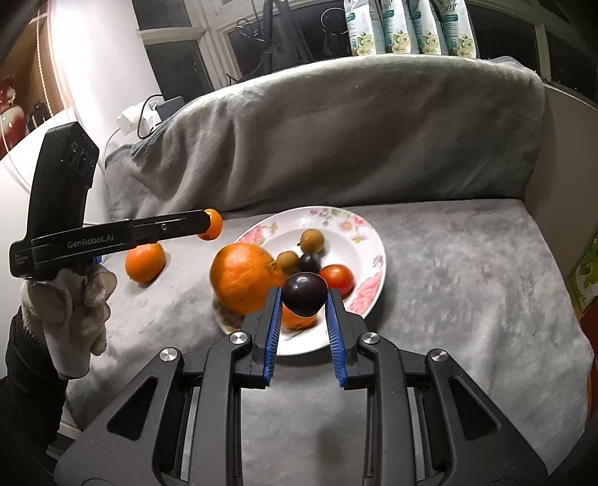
Operator: Would the red tomato-like fruit near [337, 276] need a longer hook than the dark purple fruit near [304, 291] to pull it in to the camera?
A) no B) yes
Robot: B
Operator: Looking from the camera, where would a wedge on the red tomato-like fruit near [337, 276] stop it from drifting sideways into the big orange near [243, 272], left or right?
A) right B) left
Robot: B
Operator: Compared with the dark purple fruit near [304, 291], does the red tomato-like fruit near [337, 276] need the focus ring turned more toward infinity?
A) no B) yes
Robot: B
Operator: If the photo were cut vertically halfway between the red tomato-like fruit near [337, 276] and the big orange near [243, 272], would the red tomato-like fruit near [337, 276] be on the left or right piece?
A) right B) left
Robot: A
